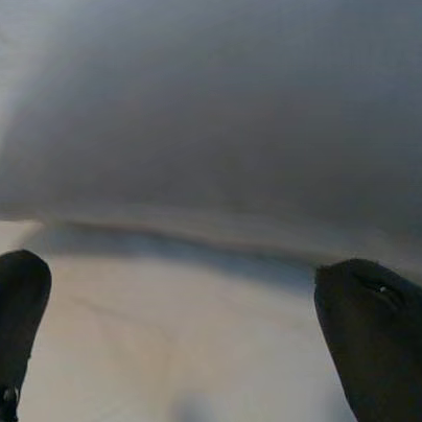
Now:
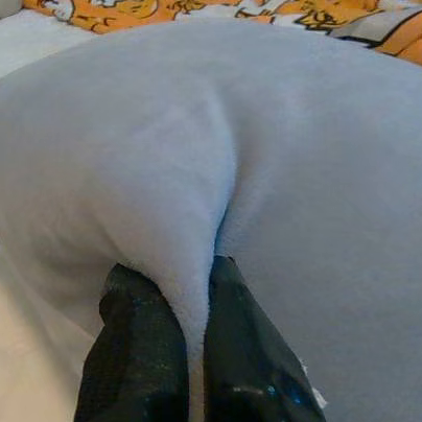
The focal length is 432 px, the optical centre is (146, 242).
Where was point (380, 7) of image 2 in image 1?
out of view
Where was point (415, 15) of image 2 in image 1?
out of view
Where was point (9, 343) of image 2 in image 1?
hidden
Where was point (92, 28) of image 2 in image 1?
out of view
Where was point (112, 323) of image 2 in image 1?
on the gripper
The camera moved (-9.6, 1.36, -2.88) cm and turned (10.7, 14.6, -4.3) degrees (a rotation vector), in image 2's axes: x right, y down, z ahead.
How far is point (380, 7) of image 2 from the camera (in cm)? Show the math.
In image 1: out of view, so can't triangulate
Estimated depth ≈ 72.4 cm
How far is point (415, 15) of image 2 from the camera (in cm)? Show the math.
In image 1: out of view, so can't triangulate
Estimated depth ≈ 52.7 cm
